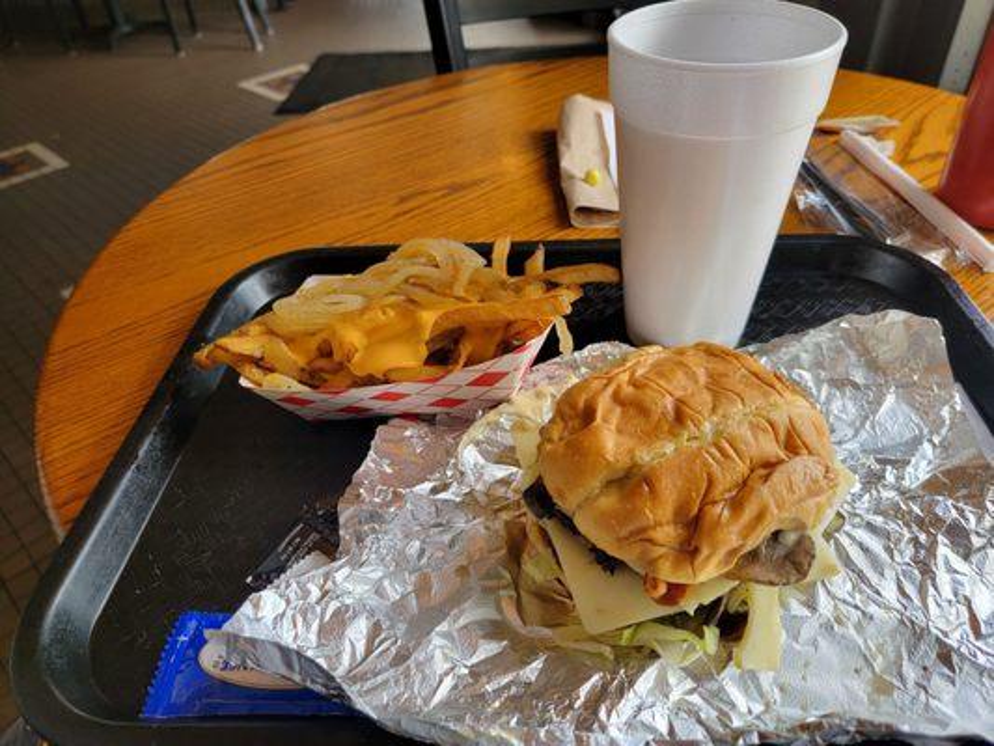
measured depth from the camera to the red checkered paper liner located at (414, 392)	0.42 meters
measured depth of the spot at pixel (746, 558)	0.33 meters
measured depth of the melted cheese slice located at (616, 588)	0.34 meters
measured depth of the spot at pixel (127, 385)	0.47 meters
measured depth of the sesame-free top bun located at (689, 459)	0.33 meters
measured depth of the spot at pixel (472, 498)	0.41 meters
